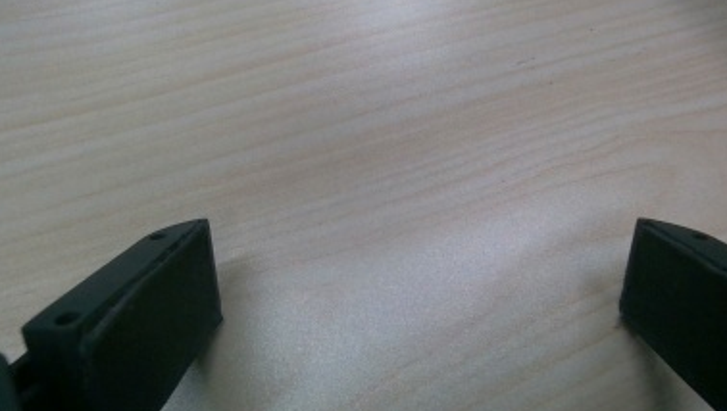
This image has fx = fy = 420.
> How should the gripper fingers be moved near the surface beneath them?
Lower them slowly and stop before they press or scrape against the surface.
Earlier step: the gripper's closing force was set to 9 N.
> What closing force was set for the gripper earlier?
9 N
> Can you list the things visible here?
There are two dark gripper fingers and a pale surface with a wood-grain pattern.
> depth from camera for the table at (354, 121)
13.3 cm.
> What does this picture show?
It shows a close view of a light wood-grain surface with nothing resting on it between the two dark fingers of an open gripper.
> Check the photo: how much farther is pixel (18, 35) than pixel (327, 362)?
4.9 cm.
> is pixel (175, 100) closer than 10 cm to the camera
No.
